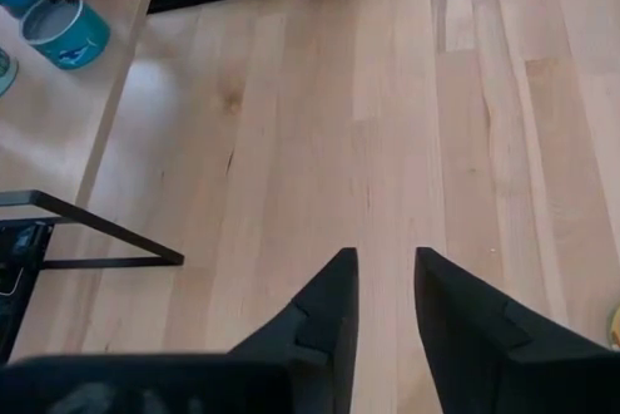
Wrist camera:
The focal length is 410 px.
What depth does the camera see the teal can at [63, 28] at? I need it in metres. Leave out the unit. 0.352
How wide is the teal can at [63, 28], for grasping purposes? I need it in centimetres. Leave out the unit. 7.1
